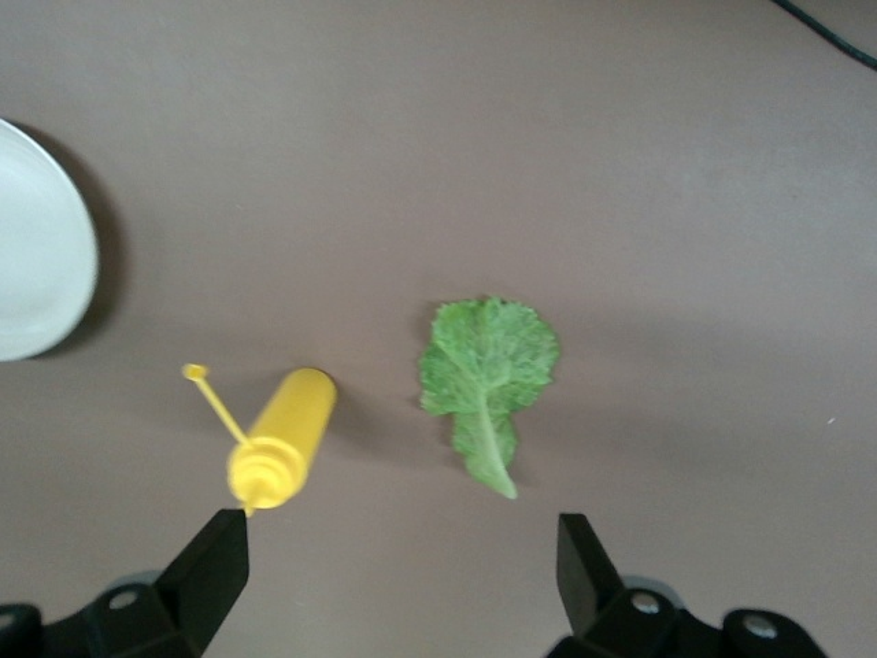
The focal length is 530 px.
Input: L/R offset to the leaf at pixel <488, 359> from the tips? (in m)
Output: About 0.052 m to the right.
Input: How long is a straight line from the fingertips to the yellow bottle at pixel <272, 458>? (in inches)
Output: approx 7.5 in
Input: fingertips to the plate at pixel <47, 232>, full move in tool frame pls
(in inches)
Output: It's 12.2 in to the left, 4.3 in up and 11.2 in forward.
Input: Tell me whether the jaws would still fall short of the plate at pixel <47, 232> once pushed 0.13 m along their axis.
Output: yep
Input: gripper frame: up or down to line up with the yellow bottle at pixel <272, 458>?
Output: It's down.
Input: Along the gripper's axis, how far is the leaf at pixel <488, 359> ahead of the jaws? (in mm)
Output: Around 281 mm to go.
